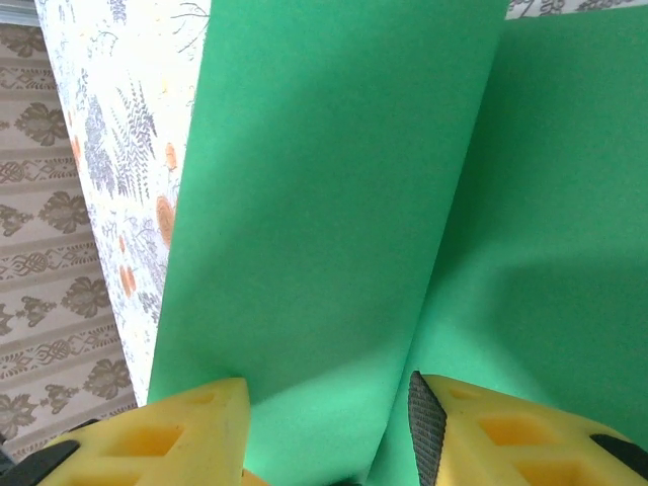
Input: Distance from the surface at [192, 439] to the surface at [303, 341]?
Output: 1.3 inches
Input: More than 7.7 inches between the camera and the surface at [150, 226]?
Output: yes
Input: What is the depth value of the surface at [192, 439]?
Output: 2.5 inches
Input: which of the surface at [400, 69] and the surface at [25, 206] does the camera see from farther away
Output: the surface at [25, 206]
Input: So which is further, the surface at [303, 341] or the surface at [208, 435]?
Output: the surface at [303, 341]
